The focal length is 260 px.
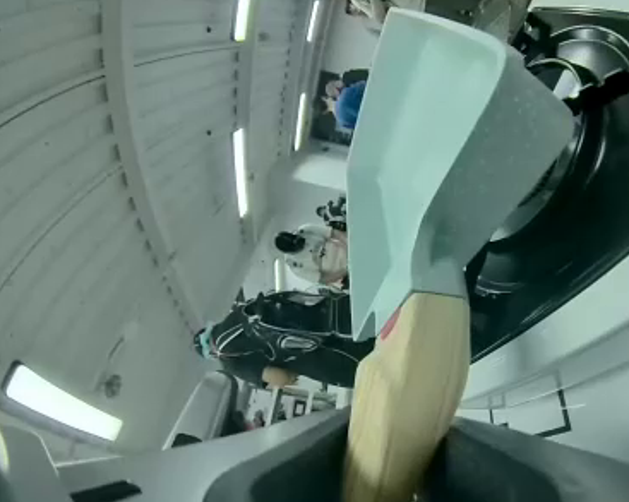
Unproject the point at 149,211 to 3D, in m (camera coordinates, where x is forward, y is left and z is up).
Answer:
(2.402, 1.566, 0.390)

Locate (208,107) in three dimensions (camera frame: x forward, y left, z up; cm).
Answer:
(308.1, 136.4, 176.1)

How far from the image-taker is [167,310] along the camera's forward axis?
125.14 inches

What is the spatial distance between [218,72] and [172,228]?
195.7 centimetres

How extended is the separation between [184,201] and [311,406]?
116.59 inches

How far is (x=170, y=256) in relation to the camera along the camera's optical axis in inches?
110.29

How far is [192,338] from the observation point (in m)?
3.889

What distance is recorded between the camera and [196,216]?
11.577 ft

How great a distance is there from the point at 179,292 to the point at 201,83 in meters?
2.444

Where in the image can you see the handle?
(389, 442)

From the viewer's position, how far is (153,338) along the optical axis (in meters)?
2.919

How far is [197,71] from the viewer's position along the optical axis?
2.633 metres

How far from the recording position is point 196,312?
138.39 inches

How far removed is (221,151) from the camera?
3738 mm

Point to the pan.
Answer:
(432, 117)
